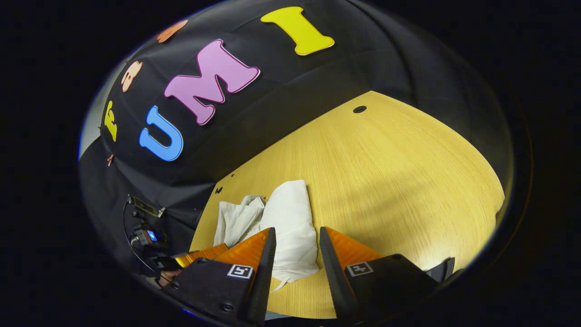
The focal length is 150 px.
| farther from camera (point (347, 268) vs point (325, 148)) | Point (325, 148) |
| viewer distance to point (345, 65) | 42.7 centimetres |
| depth at point (278, 139) | 69.7 centimetres |
| depth excess of point (199, 178) over point (245, 66) | 39.6 centimetres |
| lens-to-point (307, 153) distance | 47.9 centimetres |
| Euclidean distance point (245, 66) to point (347, 268) | 65.5 centimetres |
